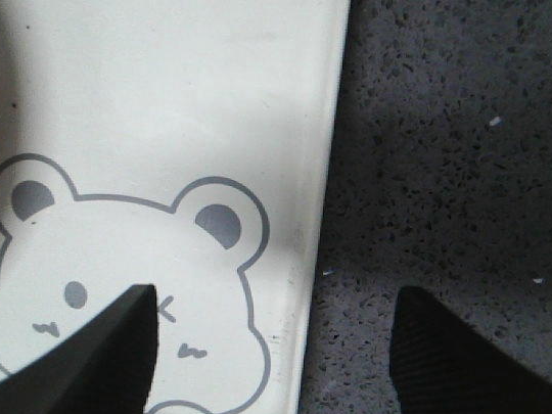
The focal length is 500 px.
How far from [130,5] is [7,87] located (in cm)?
5.2

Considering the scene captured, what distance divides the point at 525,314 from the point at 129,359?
124 millimetres

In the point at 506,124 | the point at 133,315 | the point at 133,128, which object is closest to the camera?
the point at 133,315

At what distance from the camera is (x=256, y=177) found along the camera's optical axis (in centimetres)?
16.5

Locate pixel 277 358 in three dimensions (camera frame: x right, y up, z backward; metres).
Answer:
(0.001, -0.053, -0.180)

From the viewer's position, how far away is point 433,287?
163 millimetres

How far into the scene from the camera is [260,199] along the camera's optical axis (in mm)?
167

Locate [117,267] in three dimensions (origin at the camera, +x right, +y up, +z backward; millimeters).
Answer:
(-57, -22, -185)

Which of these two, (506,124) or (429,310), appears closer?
(429,310)

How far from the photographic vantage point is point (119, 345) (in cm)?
9.0

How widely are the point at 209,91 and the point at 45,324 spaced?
0.110 meters

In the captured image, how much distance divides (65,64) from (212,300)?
0.307 feet

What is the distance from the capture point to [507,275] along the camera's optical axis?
0.159 meters

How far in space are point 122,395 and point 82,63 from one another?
0.116m

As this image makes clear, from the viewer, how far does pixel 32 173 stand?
181mm

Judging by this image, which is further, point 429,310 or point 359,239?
point 359,239

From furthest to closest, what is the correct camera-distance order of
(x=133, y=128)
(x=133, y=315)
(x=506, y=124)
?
(x=133, y=128) → (x=506, y=124) → (x=133, y=315)

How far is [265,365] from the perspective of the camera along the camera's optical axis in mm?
182

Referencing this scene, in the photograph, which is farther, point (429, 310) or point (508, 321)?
point (508, 321)

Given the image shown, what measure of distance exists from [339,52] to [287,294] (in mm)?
81

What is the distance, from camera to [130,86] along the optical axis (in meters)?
0.167

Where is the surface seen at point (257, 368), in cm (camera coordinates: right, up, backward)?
(-0.7, -5.8, -18.4)

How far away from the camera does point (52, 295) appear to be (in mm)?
192
